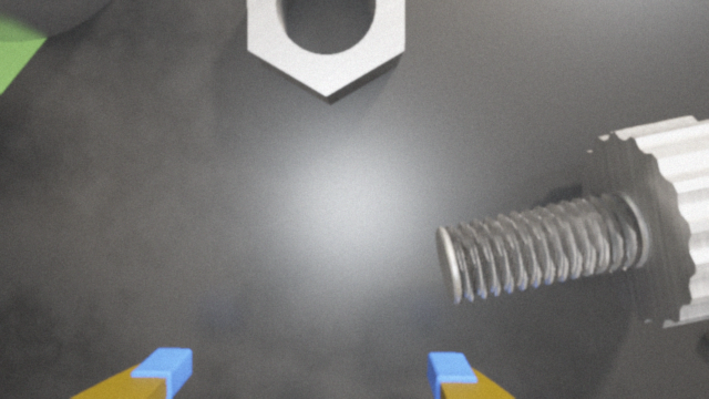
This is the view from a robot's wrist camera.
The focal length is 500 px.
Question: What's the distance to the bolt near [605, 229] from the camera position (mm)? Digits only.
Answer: 112

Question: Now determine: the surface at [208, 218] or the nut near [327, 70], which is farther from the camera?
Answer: surface at [208, 218]

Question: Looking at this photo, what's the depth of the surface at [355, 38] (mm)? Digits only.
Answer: 142

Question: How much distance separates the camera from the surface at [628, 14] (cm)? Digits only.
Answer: 14.2

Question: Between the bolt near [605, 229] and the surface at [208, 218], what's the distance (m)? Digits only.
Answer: 0.105

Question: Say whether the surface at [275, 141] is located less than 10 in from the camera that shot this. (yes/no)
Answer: yes

